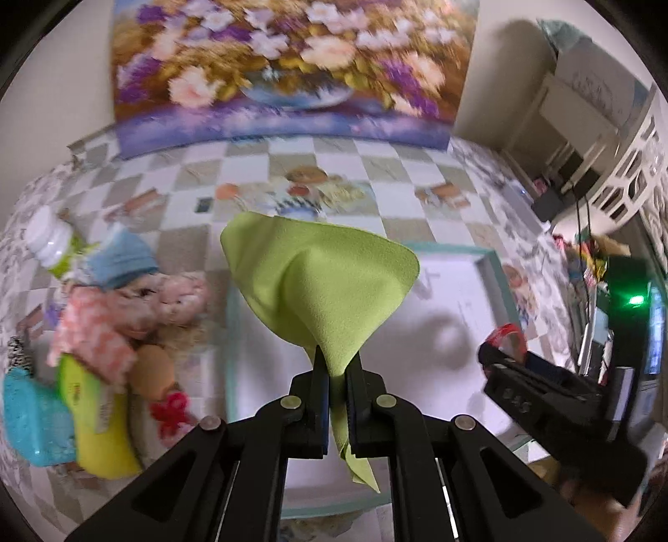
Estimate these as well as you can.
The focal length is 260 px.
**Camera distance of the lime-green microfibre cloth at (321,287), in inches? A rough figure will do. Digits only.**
4

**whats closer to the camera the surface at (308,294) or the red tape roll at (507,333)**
surface at (308,294)

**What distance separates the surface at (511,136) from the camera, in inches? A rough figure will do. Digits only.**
18

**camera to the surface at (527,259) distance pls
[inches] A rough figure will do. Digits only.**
13

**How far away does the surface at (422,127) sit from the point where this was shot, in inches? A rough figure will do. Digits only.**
14

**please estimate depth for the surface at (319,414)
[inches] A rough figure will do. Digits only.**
3

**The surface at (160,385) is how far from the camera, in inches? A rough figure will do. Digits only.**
7

